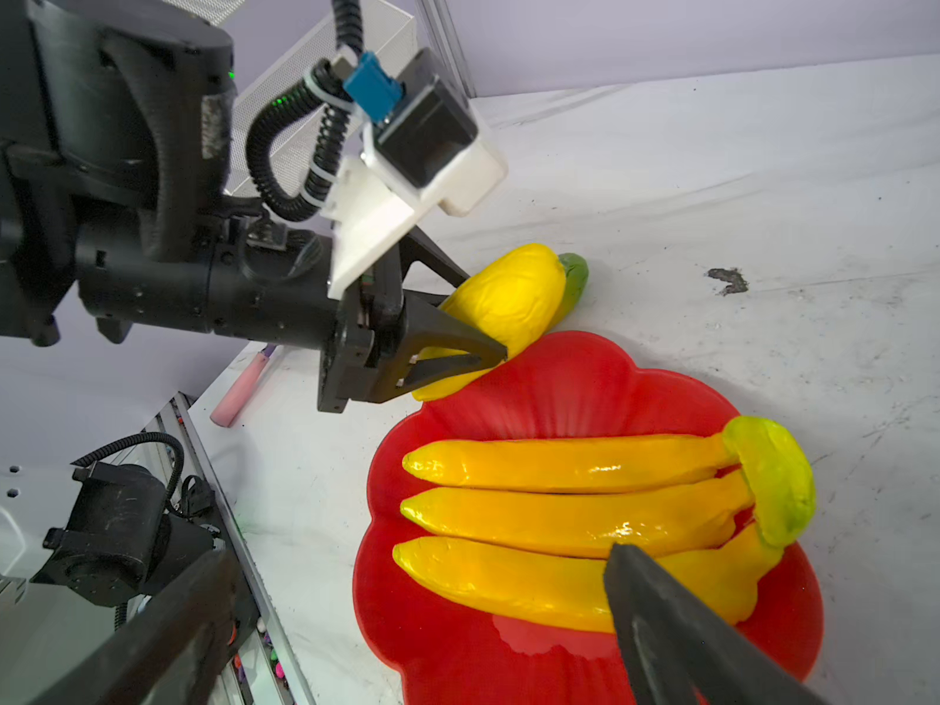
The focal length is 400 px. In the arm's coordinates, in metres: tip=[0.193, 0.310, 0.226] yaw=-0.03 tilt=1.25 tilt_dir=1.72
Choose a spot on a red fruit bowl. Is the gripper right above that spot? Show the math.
Red fruit bowl: at (570, 390)
Spot straight below the gripper: (581, 660)
Error right in the picture ≈ 0.039 m, after correcting for the viewing angle (in raw pixels, the point is left of the landing spot)
Error up in the picture ≈ 0.149 m
Picture right, in the arm's axes = (cos(yaw), sin(yaw)) = (cos(-0.03), sin(-0.03)) = (1.000, -0.030)
Picture up, in the arm's axes = (-sin(yaw), cos(yaw)) = (0.030, 1.000)
Move = error right × picture right + error up × picture up = 0.039 × (1.000, -0.030) + 0.149 × (0.030, 1.000) = (0.043, 0.148) m
Target = tip + move = (0.193, 0.310) + (0.043, 0.148) = (0.236, 0.458) m
Length of the move = √(0.043² + 0.148²) = 0.154 m
Lined up (within 0.02 m)? 0.154 ≥ 0.02, so no
